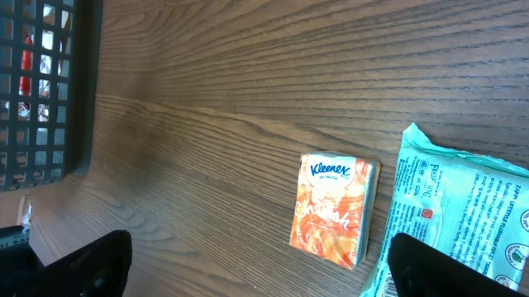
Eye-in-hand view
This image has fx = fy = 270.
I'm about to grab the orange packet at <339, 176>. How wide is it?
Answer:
5.2 cm
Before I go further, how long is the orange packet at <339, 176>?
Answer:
7.4 cm
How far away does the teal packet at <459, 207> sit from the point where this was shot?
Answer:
14.3 cm
